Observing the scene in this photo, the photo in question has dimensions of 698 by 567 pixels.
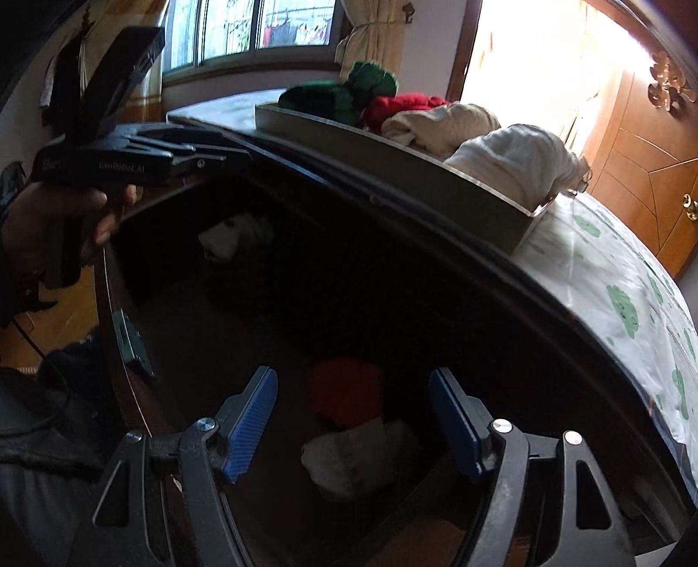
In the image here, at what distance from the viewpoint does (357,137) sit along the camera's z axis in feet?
0.54

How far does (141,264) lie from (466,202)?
1.273 ft

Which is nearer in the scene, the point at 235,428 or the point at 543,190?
the point at 235,428

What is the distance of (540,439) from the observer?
0.07 meters

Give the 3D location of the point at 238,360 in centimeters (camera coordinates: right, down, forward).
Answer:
(-13.0, 7.0, 28.8)

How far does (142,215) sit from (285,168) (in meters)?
0.21

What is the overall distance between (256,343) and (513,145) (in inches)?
12.88

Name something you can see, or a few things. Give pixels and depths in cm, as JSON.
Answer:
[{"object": "dark drawer", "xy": [131, 340], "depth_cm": 15.1}]

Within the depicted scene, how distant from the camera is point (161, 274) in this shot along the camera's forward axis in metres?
0.32

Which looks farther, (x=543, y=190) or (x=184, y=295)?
(x=184, y=295)

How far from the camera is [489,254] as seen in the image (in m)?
0.13

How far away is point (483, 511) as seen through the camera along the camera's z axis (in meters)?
0.04

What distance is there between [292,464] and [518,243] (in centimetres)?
26.1

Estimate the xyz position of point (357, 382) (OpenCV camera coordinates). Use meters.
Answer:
(0.007, 0.082, 0.261)

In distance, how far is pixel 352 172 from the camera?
17.5cm

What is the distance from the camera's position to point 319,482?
0.614 feet

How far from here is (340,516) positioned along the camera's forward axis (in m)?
0.19

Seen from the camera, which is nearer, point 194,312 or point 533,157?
point 533,157
